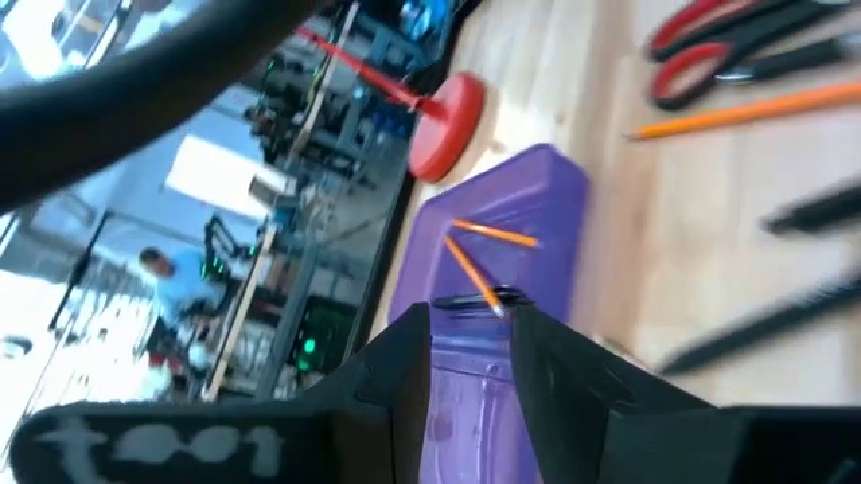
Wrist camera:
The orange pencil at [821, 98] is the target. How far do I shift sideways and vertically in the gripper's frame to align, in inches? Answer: right 6.2 inches; up 2.0 inches
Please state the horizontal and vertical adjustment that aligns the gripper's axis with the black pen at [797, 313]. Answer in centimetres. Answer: right 13.0 centimetres; down 2.6 centimetres
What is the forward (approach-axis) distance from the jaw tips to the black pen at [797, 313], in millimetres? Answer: 52 millimetres
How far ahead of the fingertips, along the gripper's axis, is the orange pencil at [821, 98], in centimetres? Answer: 10.3 centimetres
